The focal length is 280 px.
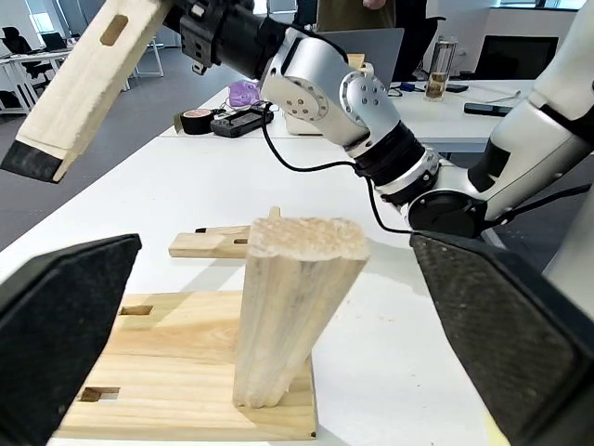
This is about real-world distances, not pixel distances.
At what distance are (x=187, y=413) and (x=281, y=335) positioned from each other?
0.443 feet

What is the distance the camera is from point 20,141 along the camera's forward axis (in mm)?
187

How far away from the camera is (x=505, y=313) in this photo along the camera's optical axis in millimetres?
63

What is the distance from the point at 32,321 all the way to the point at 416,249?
113 mm

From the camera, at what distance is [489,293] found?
67 millimetres

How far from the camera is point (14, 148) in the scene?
0.610 ft

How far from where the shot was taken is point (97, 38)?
0.197 meters

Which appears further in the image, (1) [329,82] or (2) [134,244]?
(1) [329,82]

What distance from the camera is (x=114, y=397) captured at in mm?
224

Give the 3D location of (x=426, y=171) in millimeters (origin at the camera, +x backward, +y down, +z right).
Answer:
(-302, -67, 143)

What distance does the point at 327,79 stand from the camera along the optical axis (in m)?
0.244

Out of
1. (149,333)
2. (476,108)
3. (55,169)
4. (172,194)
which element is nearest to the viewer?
(55,169)

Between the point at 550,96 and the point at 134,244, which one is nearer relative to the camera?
the point at 134,244

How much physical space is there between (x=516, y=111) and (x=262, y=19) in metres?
0.249

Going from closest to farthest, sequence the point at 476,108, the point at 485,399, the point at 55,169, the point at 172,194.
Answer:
1. the point at 485,399
2. the point at 55,169
3. the point at 172,194
4. the point at 476,108

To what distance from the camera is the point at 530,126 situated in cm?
25.1

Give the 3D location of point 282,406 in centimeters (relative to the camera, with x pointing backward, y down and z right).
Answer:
(-20.6, 12.6, -0.8)

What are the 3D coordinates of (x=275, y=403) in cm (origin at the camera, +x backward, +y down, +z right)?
(-20.2, 12.2, -1.3)

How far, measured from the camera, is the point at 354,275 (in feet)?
0.315

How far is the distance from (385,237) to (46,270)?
0.385 meters

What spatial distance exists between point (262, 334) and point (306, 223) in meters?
0.062

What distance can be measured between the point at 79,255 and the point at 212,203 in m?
0.446
